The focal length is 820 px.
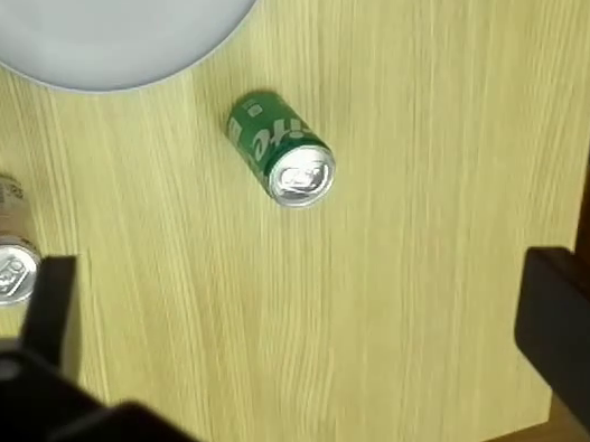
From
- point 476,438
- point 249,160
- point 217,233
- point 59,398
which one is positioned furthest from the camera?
point 476,438

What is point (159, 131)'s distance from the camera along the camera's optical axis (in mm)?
666

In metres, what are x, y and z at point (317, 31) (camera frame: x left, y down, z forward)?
(-0.017, -0.155, 0.678)

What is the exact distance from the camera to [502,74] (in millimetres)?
776

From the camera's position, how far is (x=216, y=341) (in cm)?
80.9

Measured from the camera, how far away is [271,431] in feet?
2.965

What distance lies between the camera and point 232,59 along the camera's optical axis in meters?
0.660

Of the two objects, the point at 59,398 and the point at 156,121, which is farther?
the point at 156,121

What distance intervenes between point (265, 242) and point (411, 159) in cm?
15.4

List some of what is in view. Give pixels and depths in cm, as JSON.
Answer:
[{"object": "green Sprite can", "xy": [280, 146], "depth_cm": 60.8}, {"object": "pale can", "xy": [2, 247], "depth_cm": 54.6}]

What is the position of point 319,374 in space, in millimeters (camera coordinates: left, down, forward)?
(-23, 161, 886)

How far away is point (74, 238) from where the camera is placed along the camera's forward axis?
26.98 inches

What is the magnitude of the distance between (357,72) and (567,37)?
0.204 m

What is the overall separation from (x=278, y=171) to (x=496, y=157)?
296 millimetres

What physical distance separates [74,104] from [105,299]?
195mm

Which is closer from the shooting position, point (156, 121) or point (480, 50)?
point (156, 121)

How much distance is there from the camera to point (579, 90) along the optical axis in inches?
32.32

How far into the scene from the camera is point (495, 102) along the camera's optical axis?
79.0 centimetres
